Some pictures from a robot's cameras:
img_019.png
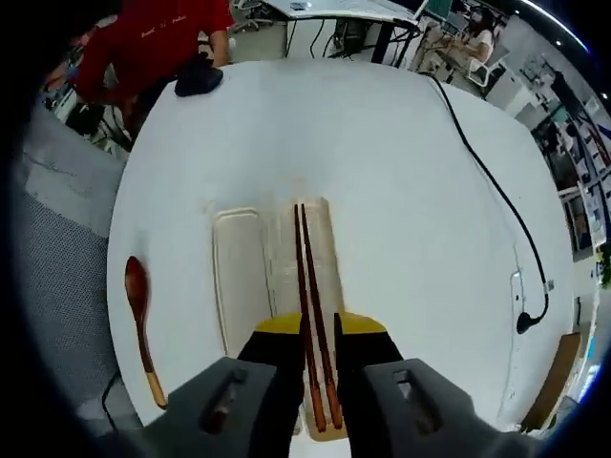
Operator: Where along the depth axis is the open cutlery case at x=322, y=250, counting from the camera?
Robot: around 17.9 cm
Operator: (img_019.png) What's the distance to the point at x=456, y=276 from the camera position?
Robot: around 18.7 cm
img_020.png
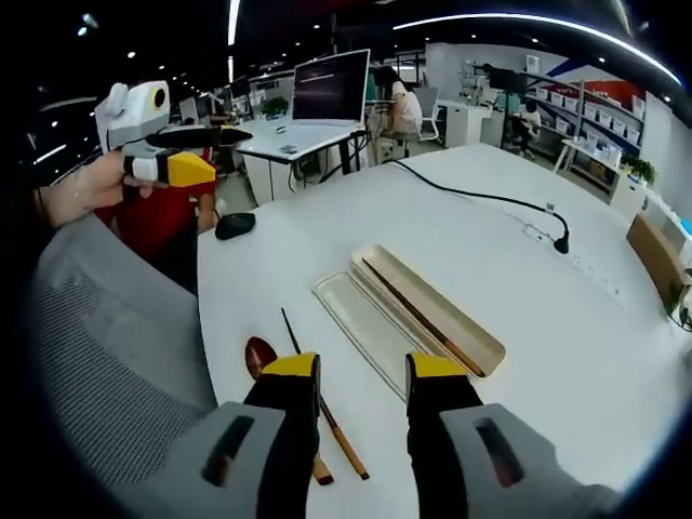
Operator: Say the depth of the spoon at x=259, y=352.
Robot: around 22.8 cm
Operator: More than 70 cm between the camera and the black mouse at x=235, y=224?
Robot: no
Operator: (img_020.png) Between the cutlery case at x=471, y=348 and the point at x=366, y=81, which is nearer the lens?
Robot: the cutlery case at x=471, y=348
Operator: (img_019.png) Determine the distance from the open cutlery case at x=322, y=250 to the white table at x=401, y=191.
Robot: around 11.5 cm
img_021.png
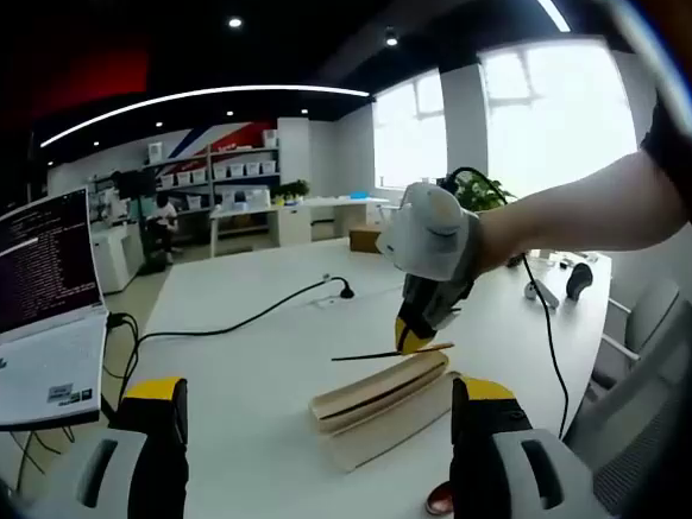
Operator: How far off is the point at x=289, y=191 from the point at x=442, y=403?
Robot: around 361.4 cm
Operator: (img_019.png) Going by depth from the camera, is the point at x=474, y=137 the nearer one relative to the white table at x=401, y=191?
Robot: no
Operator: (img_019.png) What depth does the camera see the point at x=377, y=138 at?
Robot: around 23.6 cm
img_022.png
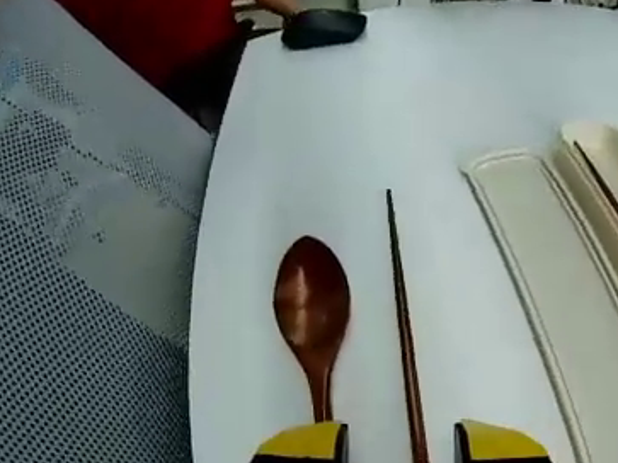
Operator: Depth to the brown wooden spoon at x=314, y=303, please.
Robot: around 17.5 cm
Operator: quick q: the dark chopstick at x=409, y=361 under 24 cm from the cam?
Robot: yes
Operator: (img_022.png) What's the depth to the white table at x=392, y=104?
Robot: around 27.3 cm
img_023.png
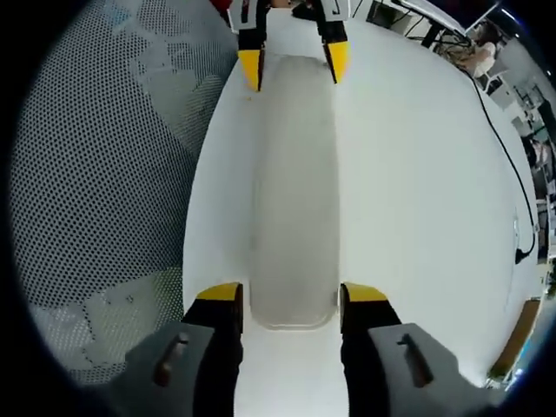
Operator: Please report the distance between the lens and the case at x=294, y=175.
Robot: around 12.8 cm
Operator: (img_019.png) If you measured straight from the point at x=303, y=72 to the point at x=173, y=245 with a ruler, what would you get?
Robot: around 32.6 cm
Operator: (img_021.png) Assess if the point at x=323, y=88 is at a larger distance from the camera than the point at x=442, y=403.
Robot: yes
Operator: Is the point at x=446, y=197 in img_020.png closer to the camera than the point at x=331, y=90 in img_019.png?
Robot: no
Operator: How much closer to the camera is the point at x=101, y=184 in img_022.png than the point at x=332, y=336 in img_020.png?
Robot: 4.7 cm
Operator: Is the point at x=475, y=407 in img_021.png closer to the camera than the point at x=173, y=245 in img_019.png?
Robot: yes
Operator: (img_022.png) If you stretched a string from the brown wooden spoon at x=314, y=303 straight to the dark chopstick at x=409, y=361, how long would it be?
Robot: around 5.4 cm
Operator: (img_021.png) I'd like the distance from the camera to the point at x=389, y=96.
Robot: around 399.1 cm
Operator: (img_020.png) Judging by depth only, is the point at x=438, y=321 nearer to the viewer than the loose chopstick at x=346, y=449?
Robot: no
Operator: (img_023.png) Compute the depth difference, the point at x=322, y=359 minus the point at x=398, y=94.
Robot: around -6.2 cm
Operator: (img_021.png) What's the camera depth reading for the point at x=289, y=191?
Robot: around 357.2 cm
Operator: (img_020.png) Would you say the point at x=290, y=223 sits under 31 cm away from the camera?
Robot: no
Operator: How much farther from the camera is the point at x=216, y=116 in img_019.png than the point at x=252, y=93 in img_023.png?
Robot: 6.3 cm
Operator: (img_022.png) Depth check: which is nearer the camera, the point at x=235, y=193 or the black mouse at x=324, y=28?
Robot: the point at x=235, y=193
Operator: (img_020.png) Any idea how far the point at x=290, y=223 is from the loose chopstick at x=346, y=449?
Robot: around 40.6 cm
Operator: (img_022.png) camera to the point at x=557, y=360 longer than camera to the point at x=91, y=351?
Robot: no
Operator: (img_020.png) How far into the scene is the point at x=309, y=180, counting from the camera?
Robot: around 237.7 cm
